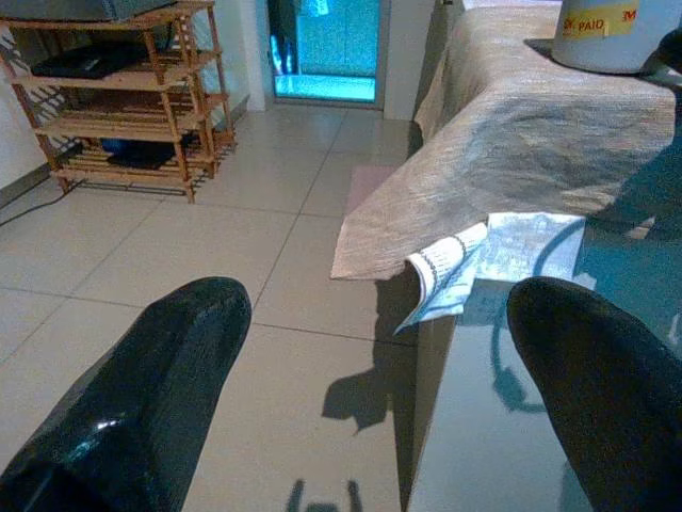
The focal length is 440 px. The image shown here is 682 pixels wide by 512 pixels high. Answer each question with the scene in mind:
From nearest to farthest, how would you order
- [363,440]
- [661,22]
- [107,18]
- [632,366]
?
1. [632,366]
2. [661,22]
3. [363,440]
4. [107,18]

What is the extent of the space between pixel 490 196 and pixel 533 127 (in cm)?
5.3

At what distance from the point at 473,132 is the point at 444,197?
0.044 m

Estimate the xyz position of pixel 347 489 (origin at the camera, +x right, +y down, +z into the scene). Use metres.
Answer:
(0.004, 0.426, 0.791)

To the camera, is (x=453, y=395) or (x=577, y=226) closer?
(x=577, y=226)

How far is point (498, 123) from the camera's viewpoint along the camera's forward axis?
27.0 centimetres

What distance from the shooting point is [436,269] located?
0.908 ft

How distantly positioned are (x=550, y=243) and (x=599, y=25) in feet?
0.475

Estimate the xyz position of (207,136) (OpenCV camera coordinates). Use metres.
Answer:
(-0.490, -0.429, 1.523)

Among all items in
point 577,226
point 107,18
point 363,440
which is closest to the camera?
point 577,226

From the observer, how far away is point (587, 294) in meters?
0.083

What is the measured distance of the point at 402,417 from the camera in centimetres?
89.4

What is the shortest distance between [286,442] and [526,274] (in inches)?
27.02

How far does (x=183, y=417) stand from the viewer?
0.070 metres

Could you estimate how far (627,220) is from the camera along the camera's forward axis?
299 millimetres

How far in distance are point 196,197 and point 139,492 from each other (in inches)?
61.15

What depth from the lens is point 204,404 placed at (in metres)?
0.080

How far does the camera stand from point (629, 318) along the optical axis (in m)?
0.076

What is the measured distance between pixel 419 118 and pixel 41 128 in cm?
138.5

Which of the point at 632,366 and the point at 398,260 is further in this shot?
the point at 398,260

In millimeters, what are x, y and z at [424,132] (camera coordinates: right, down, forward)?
(93, -147, 509)

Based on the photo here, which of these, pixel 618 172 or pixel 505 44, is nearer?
pixel 618 172

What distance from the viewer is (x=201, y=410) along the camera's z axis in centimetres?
7.8
